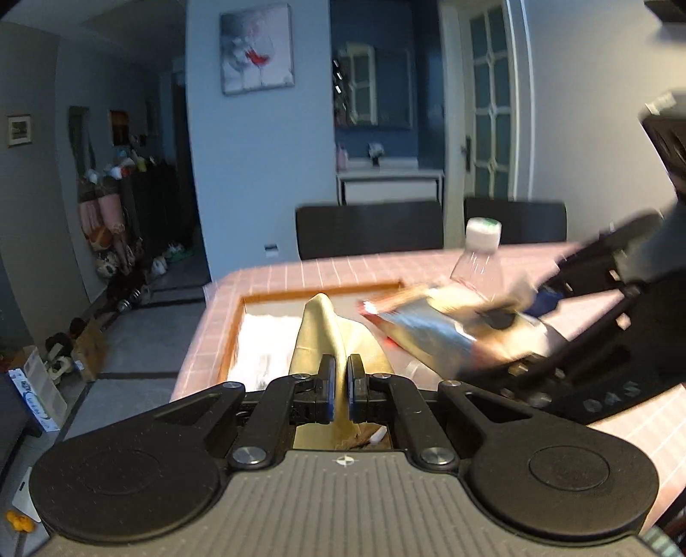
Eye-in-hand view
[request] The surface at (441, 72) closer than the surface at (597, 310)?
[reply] No.
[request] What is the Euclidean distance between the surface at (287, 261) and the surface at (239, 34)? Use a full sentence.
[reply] The segment joining the surface at (287, 261) and the surface at (239, 34) has a length of 1.55 m.
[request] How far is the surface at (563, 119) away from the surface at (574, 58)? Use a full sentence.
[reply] The actual distance between the surface at (563, 119) and the surface at (574, 58) is close to 0.28 m.
